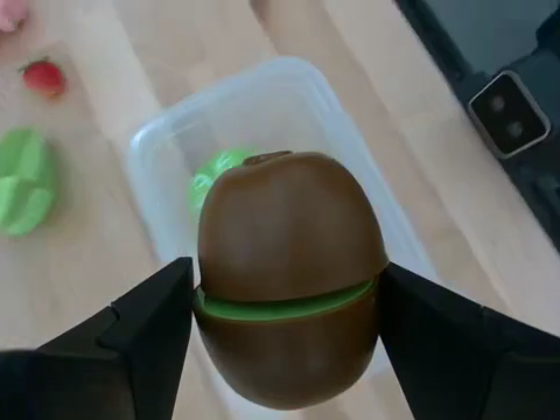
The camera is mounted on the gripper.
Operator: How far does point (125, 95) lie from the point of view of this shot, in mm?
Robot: Approx. 276 mm
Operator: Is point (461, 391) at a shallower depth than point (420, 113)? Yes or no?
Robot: Yes
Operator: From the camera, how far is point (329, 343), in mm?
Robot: Approx. 83 mm
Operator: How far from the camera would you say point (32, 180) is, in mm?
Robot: Approx. 236 mm
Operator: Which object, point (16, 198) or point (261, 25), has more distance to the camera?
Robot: Point (261, 25)
